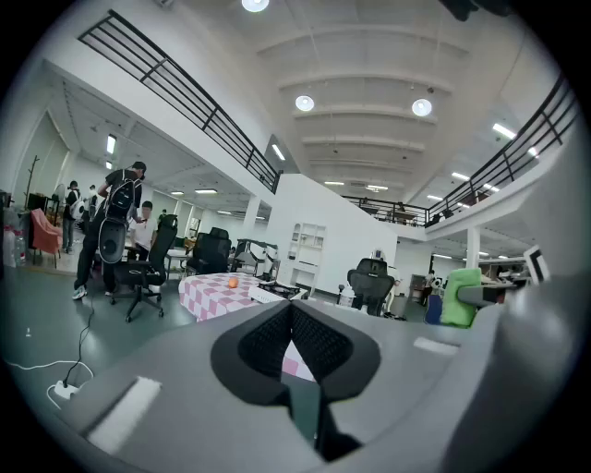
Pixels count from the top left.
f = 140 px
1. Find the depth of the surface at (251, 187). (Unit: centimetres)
Roughly 366.7 centimetres
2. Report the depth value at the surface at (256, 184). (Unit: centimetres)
Roughly 382.7 centimetres
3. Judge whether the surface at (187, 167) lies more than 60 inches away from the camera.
Yep
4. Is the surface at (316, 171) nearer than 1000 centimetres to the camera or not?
Yep
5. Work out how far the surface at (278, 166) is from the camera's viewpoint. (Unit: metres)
Roughly 6.876 metres
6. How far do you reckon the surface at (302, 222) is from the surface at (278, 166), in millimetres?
Roughly 4281 millimetres
